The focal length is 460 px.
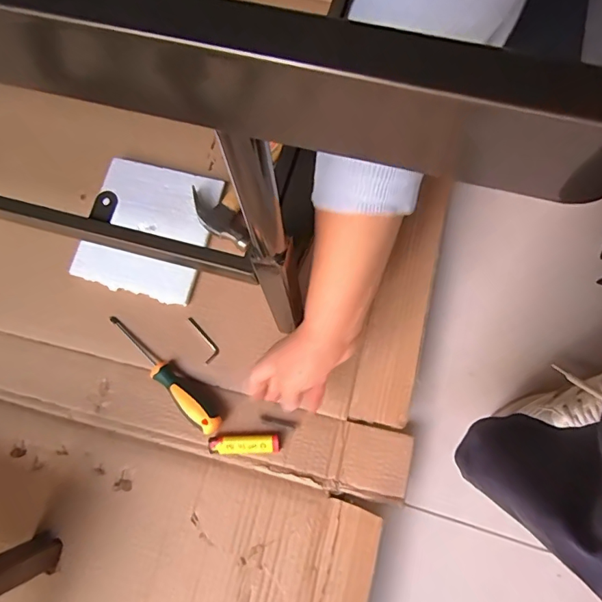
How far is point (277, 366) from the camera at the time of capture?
430 millimetres

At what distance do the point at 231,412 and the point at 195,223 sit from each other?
0.25m

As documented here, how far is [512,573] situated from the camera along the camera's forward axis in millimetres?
496

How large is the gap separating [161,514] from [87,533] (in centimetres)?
8.6

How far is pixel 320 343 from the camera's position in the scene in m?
0.40

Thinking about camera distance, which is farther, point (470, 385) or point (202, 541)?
point (470, 385)

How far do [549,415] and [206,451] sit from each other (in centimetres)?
37.6

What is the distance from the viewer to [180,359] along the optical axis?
0.57 metres

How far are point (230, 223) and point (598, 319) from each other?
0.46 metres

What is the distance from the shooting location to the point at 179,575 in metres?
0.49

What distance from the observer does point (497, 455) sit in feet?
1.12

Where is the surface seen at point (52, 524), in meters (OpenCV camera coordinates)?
(-0.280, 0.251, 0.520)

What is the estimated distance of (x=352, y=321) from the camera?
0.39 m

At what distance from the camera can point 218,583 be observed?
48.8 cm

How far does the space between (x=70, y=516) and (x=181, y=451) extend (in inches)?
5.54

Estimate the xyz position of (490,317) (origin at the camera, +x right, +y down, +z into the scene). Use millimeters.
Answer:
(231, 20, 563)

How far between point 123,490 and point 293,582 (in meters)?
0.21

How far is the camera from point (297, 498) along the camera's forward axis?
508 mm

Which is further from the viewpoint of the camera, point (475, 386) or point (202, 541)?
point (475, 386)

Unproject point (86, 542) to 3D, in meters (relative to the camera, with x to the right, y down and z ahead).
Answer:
(-0.238, 0.268, 0.512)
